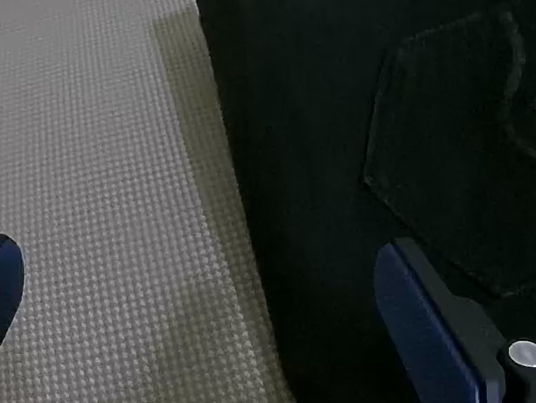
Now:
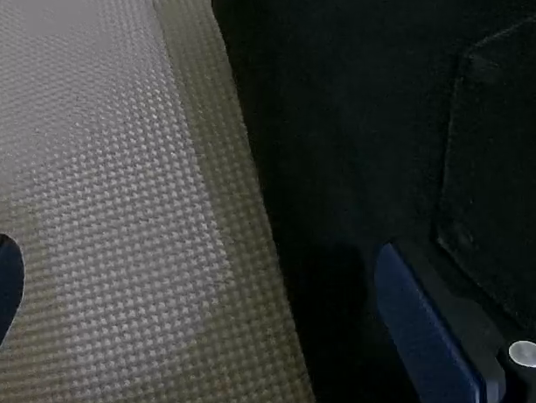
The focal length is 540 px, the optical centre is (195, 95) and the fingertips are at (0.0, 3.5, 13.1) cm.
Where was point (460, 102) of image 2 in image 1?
[385, 85]
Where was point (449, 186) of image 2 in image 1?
[377, 144]
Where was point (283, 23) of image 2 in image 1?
[254, 29]
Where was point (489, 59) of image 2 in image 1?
[411, 53]
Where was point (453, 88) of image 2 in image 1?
[379, 75]
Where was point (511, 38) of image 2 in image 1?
[431, 38]
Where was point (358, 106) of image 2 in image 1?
[307, 88]
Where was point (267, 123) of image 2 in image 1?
[240, 122]
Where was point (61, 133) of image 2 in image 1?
[64, 140]
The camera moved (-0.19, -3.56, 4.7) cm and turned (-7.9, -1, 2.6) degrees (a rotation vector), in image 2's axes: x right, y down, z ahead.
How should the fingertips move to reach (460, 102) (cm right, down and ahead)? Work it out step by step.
Same point in image 1: (385, 85)
Lens distortion: noticeable, but triangulation still works here
Corrected for the turn = (385, 85) rotated by (7.9, 1, -2.6) degrees = (396, 1)
Parallax in y = 1 − 102 = -101 px
Pixels from centre = 1 − 95 = -94 px
Depth = (focal length × move down − pixels from centre × move ahead) / parallax = (540 × (-3.56) − (-94) × 4.7) / (-101) = (-1922.4 − (-441.8)) / (-101) = -1480.6 / (-101) = 14.7 cm
Right of the camera ≈ 7.9 cm
Down from the camera ≈ 0.2 cm
Offset = (right, down, depth) − fingertips = (7.9, 0.2, 14.7) − (0.0, 3.5, 13.1) = (7.9, -3.3, 1.6) cm
Between the fingers? no
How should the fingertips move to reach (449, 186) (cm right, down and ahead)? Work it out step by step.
Same point in image 1: (377, 144)
Lens distortion: noticeable, but triangulation still works here
Corrected for the turn = (377, 144) rotated by (7.9, 1, -2.6) degrees = (388, 61)
Parallax in y = 61 − 186 = -125 px
Pixels from centre = 61 − 95 = -34 px
Depth = (focal length × move down − pixels from centre × move ahead) / parallax = (540 × (-3.56) − (-34) × 4.7) / (-125) = (-1922.4 − (-159.8)) / (-125) = -1762.6 / (-125) = 14.1 cm
Right of the camera ≈ 7.3 cm
Down from the camera ≈ 2.6 cm
Offset = (right, down, depth) − fingertips = (7.3, 2.6, 14.1) − (0.0, 3.5, 13.1) = (7.3, -0.9, 1.0) cm
Between the fingers? no
